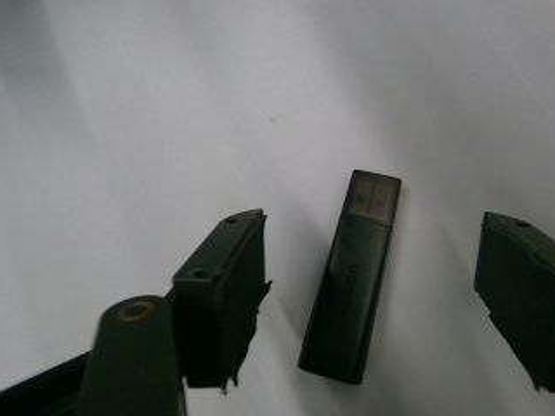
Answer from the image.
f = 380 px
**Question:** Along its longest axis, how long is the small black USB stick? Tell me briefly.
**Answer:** 6.0 cm, roughly.

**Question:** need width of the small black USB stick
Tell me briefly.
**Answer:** About 1.6 cm across.

